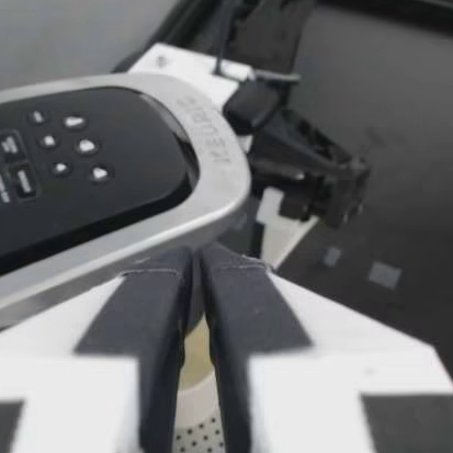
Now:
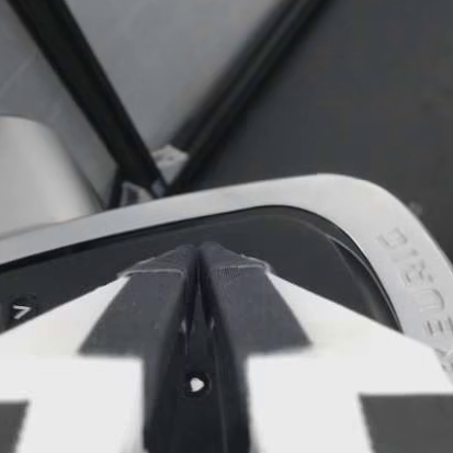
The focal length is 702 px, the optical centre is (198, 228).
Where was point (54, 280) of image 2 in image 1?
out of view
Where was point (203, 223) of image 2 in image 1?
[61, 93]
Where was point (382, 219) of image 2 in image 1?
[177, 92]
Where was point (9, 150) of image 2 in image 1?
out of view
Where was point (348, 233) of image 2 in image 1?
[156, 97]
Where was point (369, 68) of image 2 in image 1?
hidden
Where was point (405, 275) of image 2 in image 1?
[192, 117]
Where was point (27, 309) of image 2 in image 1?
out of view
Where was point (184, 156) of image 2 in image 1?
hidden
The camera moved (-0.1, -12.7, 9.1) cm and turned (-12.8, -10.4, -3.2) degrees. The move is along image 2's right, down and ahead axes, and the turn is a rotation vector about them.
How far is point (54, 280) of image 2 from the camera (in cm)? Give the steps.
Match in image 1: out of view, so can't triangulate
Depth ≈ 19.5 cm
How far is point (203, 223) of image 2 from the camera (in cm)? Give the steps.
Match in image 1: (61, 93)
Lens distortion: small
Corrected for the turn = (61, 93) rotated by (12.8, 10.4, 3.2) degrees = (198, -80)
Disparity in y = -80 - 223 = -303 px
Pixels from centre = -80 - 228 = -308 px
Depth = (focal length * move down - pixels from centre * move ahead) / disparity = (702 * (-12.7) - (-308) * 9.1) / (-303) = (-8915.4 - (-2802.8)) / (-303) = -6112.6 / (-303) = 20.2 cm
